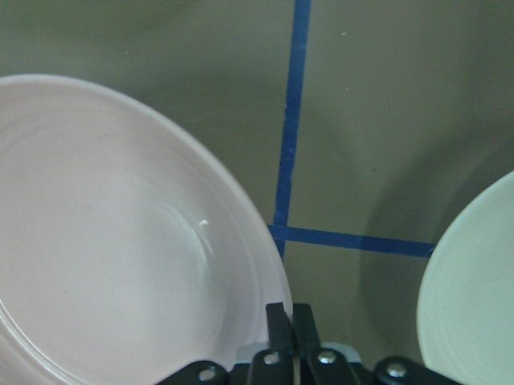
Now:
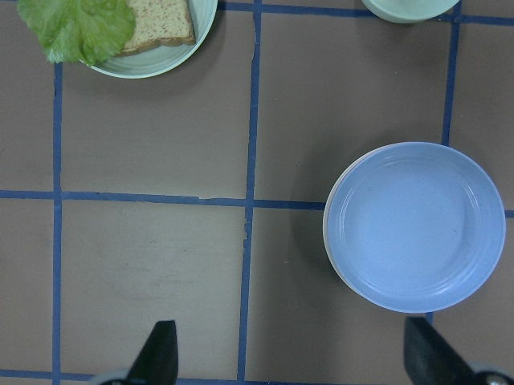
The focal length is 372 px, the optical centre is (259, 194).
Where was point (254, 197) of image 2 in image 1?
[290, 225]
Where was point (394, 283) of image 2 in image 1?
out of view
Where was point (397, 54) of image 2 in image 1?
out of view
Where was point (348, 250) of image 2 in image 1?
[466, 342]
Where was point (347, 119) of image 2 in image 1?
[493, 77]
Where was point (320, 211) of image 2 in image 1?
[416, 259]
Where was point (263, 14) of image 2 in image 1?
out of view
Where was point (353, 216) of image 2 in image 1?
[485, 279]
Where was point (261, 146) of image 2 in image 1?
[306, 129]
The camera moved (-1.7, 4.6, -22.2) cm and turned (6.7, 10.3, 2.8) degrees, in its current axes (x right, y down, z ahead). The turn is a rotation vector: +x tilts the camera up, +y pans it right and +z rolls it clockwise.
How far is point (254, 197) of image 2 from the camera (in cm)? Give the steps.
Match in image 1: (290, 225)
Lens distortion: small
Without the rotation = (290, 225) rotated by (-6.7, -10.3, -2.8) degrees = (225, 270)
Shift in y = 270 − 197 = 73 px
Pixels from centre = 270 − 194 = 76 px
Depth = (focal length × move down − pixels from centre × move ahead) / shift = (372 × 4.6 − 76 × (-22.2)) / 73 = (1711.2 − (-1687.2)) / 73 = 3398.4 / 73 = 46.6 cm
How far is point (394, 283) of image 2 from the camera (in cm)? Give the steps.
Match in image 1: out of view, so can't triangulate
Estimated depth ≈ 47.4 cm
